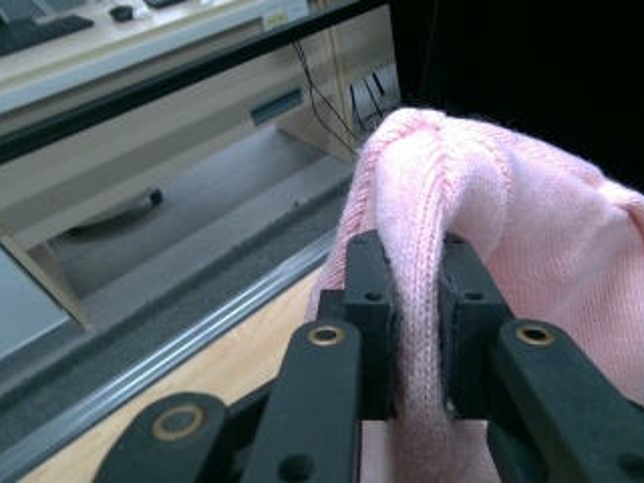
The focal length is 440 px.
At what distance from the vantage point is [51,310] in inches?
53.17

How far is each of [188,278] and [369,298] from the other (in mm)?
1508

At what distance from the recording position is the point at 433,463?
0.273 feet

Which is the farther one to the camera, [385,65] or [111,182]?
[385,65]

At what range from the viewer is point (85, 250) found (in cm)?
174.2

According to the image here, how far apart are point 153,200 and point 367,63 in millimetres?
1032

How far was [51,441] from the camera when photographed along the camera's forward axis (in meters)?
1.179

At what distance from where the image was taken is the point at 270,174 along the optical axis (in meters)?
1.890

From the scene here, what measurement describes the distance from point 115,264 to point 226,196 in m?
0.481

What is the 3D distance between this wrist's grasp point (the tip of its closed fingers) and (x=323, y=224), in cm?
147.4

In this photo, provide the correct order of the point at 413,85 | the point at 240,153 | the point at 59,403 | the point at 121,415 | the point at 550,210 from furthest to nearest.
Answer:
the point at 240,153 → the point at 413,85 → the point at 59,403 → the point at 121,415 → the point at 550,210

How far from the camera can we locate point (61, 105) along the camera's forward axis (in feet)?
3.721

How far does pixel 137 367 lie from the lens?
1.292 metres

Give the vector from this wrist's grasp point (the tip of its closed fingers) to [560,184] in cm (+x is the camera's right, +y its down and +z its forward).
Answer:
(5.5, -2.5, 1.8)

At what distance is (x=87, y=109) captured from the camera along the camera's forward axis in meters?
0.890

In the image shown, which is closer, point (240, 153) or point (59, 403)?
point (59, 403)

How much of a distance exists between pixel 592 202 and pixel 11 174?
1.356 meters

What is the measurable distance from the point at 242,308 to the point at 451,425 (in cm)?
132.8

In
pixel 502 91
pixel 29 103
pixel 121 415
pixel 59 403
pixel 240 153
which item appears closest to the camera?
pixel 121 415

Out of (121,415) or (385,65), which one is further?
(385,65)

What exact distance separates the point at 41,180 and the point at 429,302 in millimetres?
1367

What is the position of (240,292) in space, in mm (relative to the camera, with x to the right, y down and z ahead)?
(-255, 163, 1420)

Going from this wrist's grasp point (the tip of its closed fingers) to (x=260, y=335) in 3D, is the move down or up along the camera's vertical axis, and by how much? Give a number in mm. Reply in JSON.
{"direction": "down", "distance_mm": 107}

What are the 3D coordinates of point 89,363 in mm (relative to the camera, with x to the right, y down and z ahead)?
(-675, 356, 1334)

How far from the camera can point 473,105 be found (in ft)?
5.070

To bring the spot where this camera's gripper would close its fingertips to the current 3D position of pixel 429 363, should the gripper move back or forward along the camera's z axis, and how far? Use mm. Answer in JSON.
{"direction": "back", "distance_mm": 29}

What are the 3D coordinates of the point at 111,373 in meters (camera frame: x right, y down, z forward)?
(-0.595, 0.375, 1.295)
